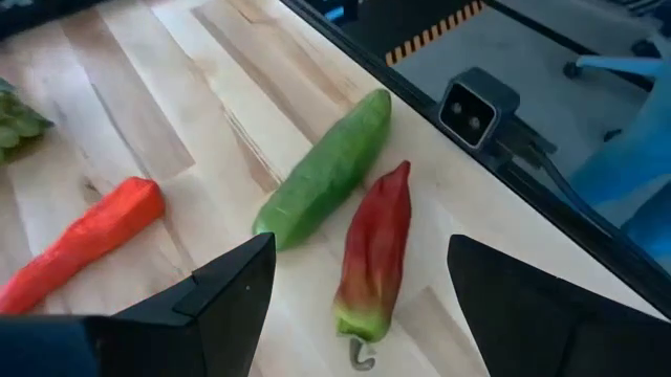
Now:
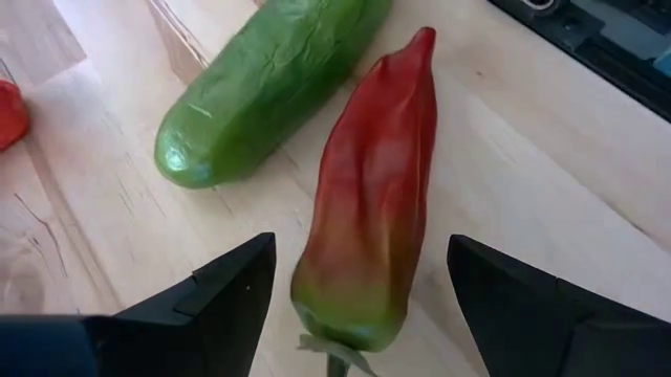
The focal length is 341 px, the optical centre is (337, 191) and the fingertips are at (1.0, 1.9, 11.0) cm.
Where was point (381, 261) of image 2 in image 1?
[377, 295]
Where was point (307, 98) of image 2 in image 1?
[336, 200]
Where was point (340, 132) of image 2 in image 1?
[355, 224]
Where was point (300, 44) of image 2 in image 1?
[334, 172]
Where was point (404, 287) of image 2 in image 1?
[389, 309]
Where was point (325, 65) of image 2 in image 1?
[347, 182]
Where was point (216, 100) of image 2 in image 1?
[289, 205]
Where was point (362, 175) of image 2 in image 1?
[368, 250]
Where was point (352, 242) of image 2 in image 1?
[363, 285]
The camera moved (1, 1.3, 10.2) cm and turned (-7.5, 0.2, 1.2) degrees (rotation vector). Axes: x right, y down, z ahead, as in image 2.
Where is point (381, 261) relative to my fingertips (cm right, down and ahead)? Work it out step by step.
Same point in image 1: (377, 295)
Lens distortion: small
Without the rotation = (377, 295) rotated by (7.5, -0.2, -1.2) degrees = (376, 247)
Shift in y = 247 - 261 = -14 px
Pixels from centre = 247 - 191 = 56 px
Depth = (focal length × move down - pixels from centre × move ahead) / shift = (341 × 1.3 - 56 × 10.2) / (-14) = (443.3 - 571.2) / (-14) = -127.9 / (-14) = 9.1 cm
Right of the camera = (x - centre x) × depth / focal length = (381 - 337) × 9.1 / 341 = 1.2 cm
Down from the camera = (y - centre y) × depth / focal length = (261 - 191) × 9.1 / 341 = 1.9 cm
Offset = (right, down, depth) - fingertips = (1.2, 1.9, 9.1) - (1.0, 1.9, 11.0) = (0.2, 0.0, -1.9) cm
Between the fingers? yes
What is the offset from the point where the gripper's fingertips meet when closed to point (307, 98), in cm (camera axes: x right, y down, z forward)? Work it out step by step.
Same point in image 1: (336, 200)
Lens distortion: small
Without the rotation = (336, 200) rotated by (7.5, -0.2, -1.2) degrees = (335, 155)
Shift in y = 155 - 98 = 57 px
Pixels from centre = 155 - 191 = -36 px
Depth = (focal length × move down - pixels from centre × move ahead) / shift = (341 × 1.3 - (-36) × 10.2) / 57 = (443.3 - (-367.2)) / 57 = 810.5 / 57 = 14.2 cm
Right of the camera = (x - centre x) × depth / focal length = (307 - 337) × 14.2 / 341 = -1.2 cm
Down from the camera = (y - centre y) × depth / focal length = (98 - 191) × 14.2 / 341 = -3.9 cm
Offset = (right, down, depth) - fingertips = (-1.2, -3.9, 14.2) - (1.0, 1.9, 11.0) = (-2.2, -5.8, 3.2) cm
Between the fingers? no
